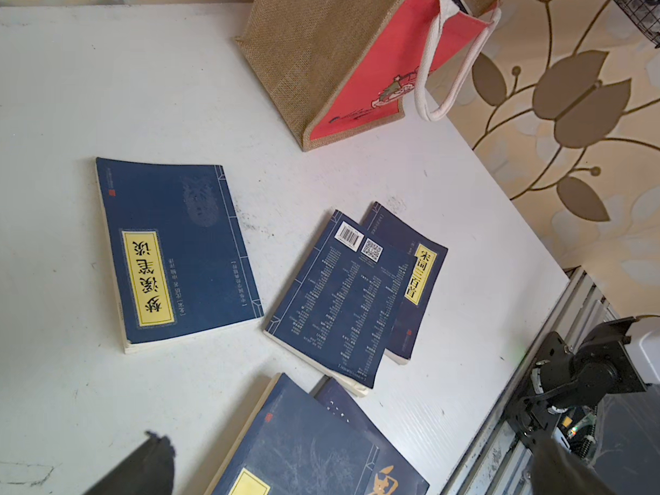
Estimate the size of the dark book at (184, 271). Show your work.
Actual size ≈ 18.1 cm
Edge pixels: (167, 165), (194, 332)
Size in pixels = √((194 − 167)² + (332 − 165)²) = 169 px
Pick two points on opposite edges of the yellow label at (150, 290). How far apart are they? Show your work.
Actual size ≈ 9.0 cm
Edge pixels: (140, 231), (157, 325)
Size in pixels = √((157 − 140)² + (325 − 231)²) = 96 px
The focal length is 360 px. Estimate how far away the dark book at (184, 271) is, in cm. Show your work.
Depth = focal length × actual size ÷ size in pixels = 360 × 18.1 ÷ 169 = 38.6 cm
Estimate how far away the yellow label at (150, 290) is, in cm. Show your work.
Depth = focal length × actual size ÷ size in pixels = 360 × 9.0 ÷ 96 = 33.8 cm
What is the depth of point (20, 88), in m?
0.379
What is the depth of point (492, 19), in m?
0.461
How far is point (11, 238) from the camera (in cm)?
32.1
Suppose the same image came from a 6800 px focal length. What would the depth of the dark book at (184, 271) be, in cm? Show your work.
Depth = focal length × actual size ÷ size in pixels = 6800 × 18.1 ÷ 169 = 728.3 cm
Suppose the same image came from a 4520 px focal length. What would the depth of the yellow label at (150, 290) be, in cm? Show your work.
Depth = focal length × actual size ÷ size in pixels = 4520 × 9.0 ÷ 96 = 423.8 cm
